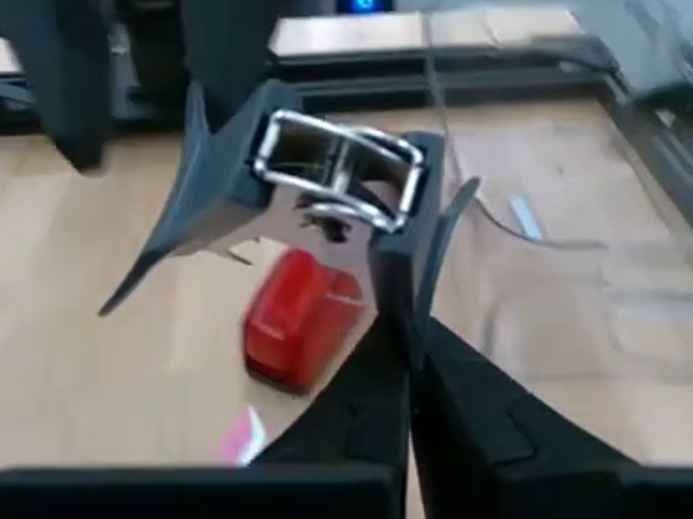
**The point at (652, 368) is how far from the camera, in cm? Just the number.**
31.6

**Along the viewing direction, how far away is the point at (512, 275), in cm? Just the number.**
36.6

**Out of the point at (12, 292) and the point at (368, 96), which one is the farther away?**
point at (368, 96)

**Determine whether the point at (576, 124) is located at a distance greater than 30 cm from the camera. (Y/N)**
Y

